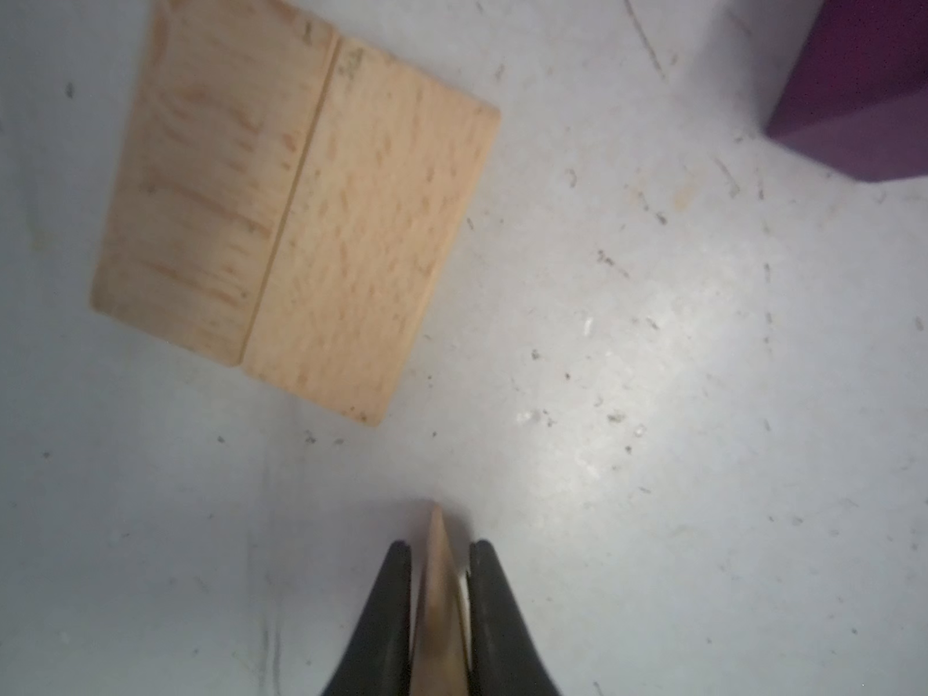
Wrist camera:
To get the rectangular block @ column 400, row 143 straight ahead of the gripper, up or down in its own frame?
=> up
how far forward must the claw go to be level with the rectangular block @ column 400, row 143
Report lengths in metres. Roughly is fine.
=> 0.01 metres
